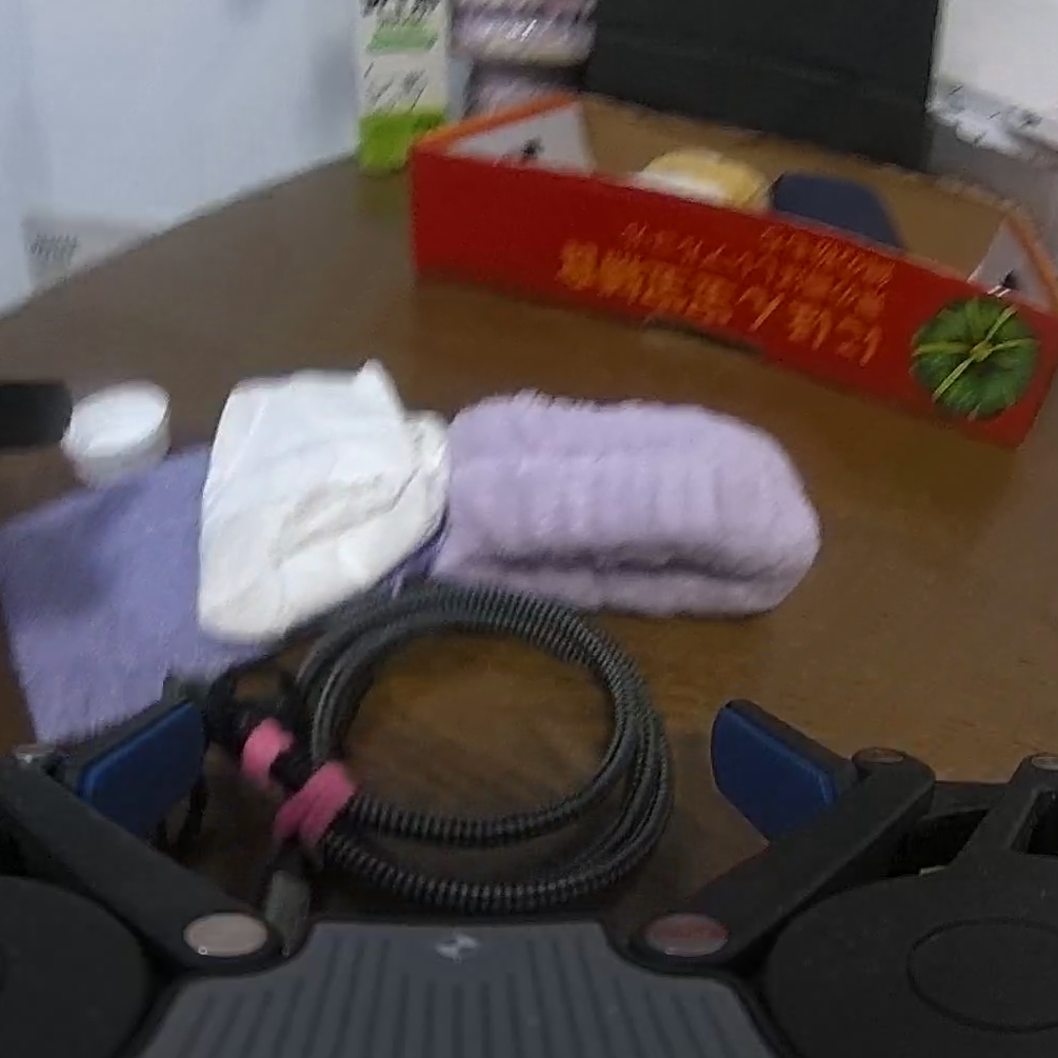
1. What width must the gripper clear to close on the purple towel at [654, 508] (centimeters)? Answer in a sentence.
The width across the purple towel at [654, 508] works out to 5.5 cm.
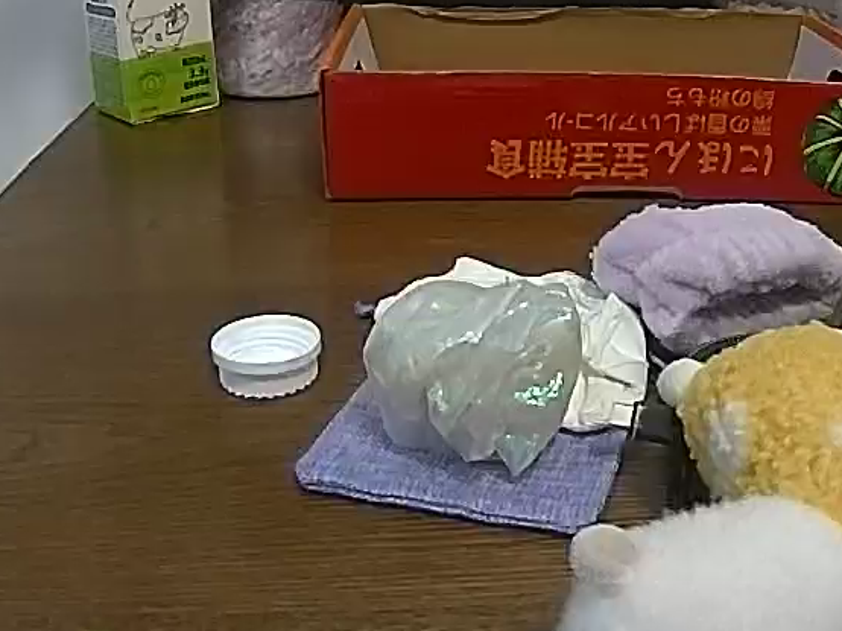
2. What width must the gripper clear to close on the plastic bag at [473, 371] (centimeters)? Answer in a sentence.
The width across the plastic bag at [473, 371] works out to 6.5 cm.
